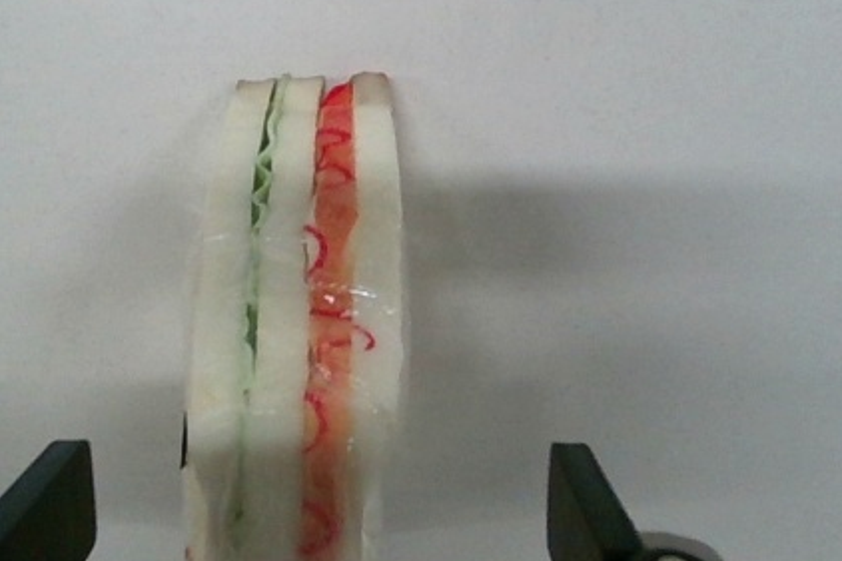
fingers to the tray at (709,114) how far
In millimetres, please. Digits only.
160
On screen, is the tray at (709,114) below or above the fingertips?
above
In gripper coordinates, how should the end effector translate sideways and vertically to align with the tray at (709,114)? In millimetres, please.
114 to the right, 67 up
